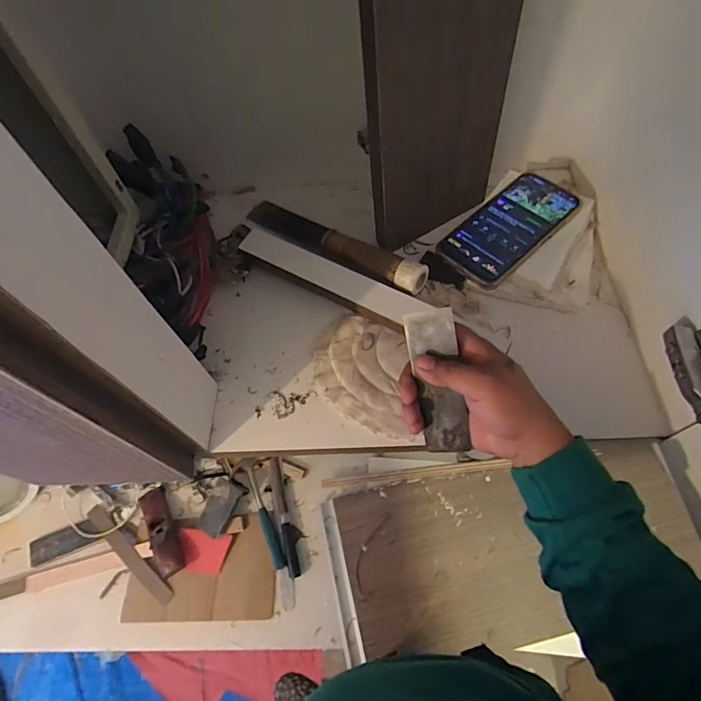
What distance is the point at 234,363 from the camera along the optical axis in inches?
18.34

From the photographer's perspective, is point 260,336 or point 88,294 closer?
point 88,294

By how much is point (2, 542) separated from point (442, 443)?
1108 mm

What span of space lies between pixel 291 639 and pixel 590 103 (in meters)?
1.002

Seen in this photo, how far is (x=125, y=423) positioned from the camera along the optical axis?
0.314m

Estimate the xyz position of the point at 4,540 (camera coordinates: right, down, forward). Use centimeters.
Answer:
(-78.5, 43.0, 99.1)

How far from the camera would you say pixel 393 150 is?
412 millimetres

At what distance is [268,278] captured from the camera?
51.0 centimetres

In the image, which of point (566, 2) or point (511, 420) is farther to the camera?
point (566, 2)

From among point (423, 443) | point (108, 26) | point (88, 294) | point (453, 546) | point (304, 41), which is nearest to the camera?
point (88, 294)

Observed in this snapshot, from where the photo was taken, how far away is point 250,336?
0.482 meters

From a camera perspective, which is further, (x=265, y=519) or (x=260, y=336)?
(x=265, y=519)

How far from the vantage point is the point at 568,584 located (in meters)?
0.338

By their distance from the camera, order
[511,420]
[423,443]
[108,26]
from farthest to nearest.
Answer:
[108,26] → [423,443] → [511,420]

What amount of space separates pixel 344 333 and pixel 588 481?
25.9 centimetres

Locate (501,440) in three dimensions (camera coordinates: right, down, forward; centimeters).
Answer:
(12.6, 7.6, 36.5)

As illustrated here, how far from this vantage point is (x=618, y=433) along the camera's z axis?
48.8 cm

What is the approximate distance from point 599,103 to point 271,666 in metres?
1.810

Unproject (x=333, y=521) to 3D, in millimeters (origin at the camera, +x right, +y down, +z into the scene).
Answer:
(-36, 367, 936)

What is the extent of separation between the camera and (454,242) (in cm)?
47.7

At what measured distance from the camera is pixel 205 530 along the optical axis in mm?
936

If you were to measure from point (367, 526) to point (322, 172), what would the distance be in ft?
2.295

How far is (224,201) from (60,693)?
1958 millimetres
